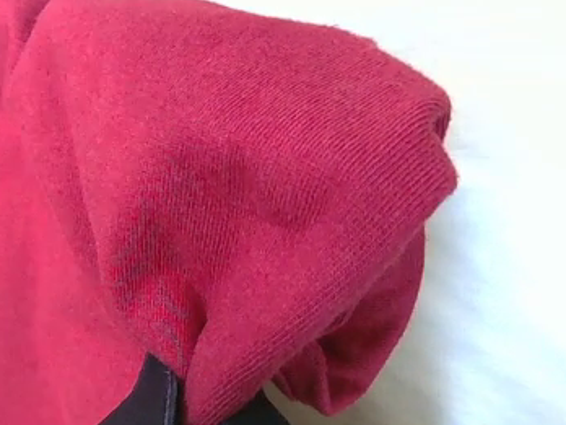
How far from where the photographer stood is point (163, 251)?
10.6cm

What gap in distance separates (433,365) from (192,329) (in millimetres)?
138

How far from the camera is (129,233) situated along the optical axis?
10.4 cm

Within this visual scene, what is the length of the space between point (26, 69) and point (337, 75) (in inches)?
2.87

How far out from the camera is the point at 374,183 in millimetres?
91

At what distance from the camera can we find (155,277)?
0.353ft

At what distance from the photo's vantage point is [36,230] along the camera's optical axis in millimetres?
202

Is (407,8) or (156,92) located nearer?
(156,92)

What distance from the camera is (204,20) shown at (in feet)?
0.386

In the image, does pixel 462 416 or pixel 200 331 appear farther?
pixel 462 416

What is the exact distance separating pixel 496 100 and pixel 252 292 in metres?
0.141

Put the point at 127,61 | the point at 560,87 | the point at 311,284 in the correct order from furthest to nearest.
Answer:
the point at 560,87 → the point at 127,61 → the point at 311,284

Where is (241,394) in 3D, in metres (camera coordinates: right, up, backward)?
(-0.006, -0.028, -0.095)

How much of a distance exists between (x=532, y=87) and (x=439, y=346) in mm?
89

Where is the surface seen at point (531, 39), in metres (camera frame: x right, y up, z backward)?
(0.075, 0.052, -0.206)

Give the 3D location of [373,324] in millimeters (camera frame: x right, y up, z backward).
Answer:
(17, -22, -125)

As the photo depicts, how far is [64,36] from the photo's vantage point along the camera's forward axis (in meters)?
0.128

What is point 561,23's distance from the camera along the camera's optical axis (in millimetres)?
204

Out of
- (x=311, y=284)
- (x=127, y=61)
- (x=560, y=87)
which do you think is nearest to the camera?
(x=311, y=284)

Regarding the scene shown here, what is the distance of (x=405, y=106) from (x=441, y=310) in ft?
0.453

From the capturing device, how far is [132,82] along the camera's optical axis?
11.1 cm

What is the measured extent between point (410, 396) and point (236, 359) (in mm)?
149

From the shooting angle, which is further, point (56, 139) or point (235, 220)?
point (56, 139)
